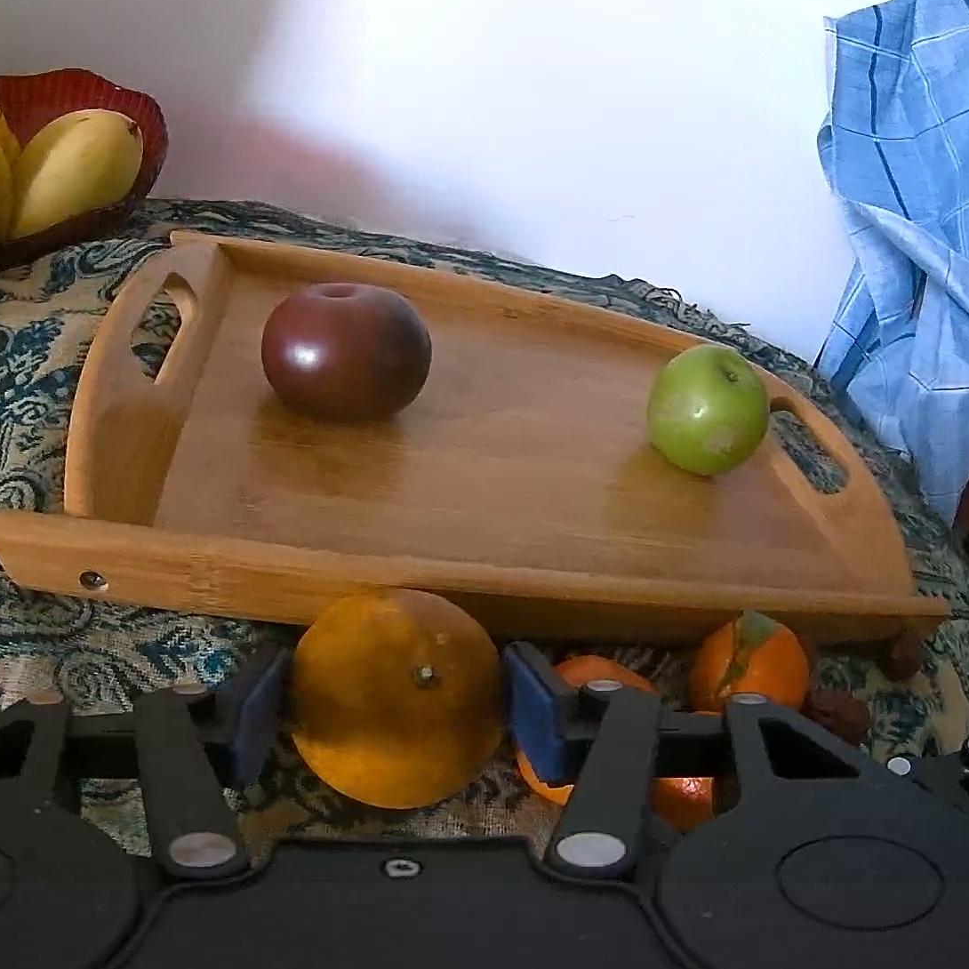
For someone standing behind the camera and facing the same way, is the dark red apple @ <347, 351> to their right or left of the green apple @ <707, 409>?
Left.
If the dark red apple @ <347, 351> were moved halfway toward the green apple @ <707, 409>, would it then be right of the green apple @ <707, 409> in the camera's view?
No.
